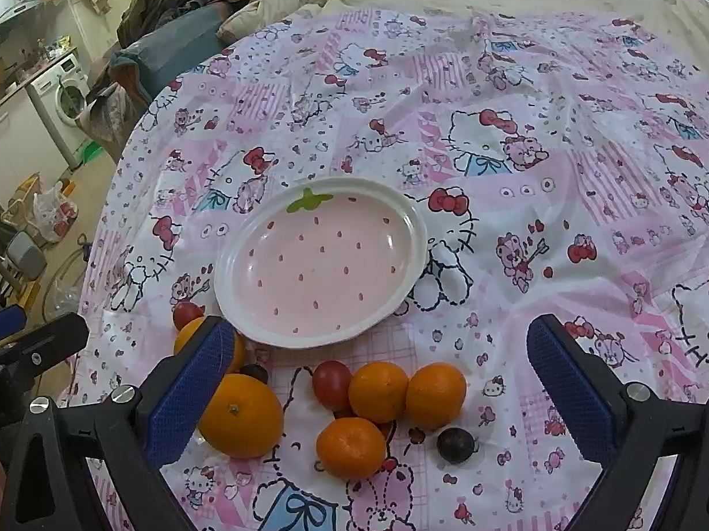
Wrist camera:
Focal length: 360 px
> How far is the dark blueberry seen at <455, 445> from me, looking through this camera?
Roughly 18.3 centimeters
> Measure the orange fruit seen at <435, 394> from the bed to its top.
Roughly 3.4 centimeters
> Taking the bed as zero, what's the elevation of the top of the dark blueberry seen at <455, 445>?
Roughly 2.0 centimeters
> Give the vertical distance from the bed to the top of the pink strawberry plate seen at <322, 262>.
Roughly 1.9 centimeters
